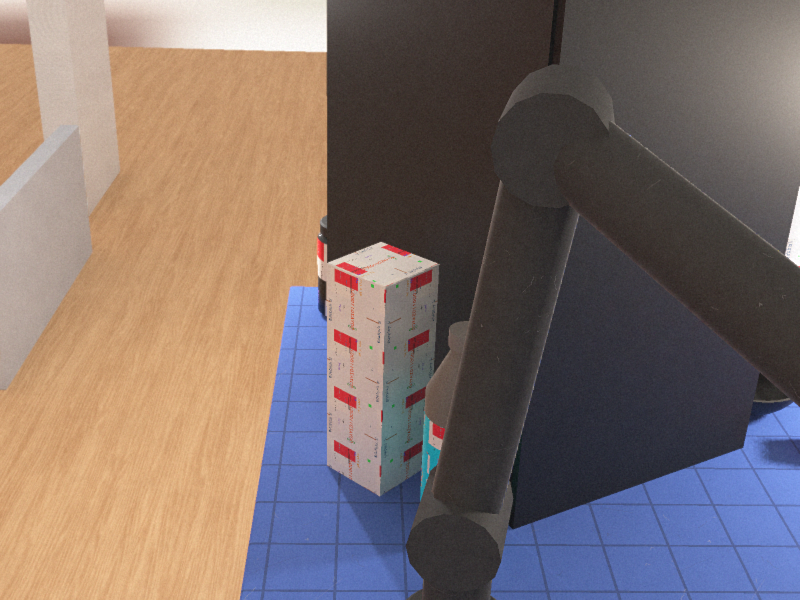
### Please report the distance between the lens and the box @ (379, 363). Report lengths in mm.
822

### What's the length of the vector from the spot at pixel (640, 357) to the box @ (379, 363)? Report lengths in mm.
218

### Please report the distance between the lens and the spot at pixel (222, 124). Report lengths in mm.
4124

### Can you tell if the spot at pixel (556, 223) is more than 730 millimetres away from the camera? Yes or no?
No

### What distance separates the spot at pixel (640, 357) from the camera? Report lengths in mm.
836

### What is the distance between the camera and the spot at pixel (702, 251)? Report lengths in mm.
455

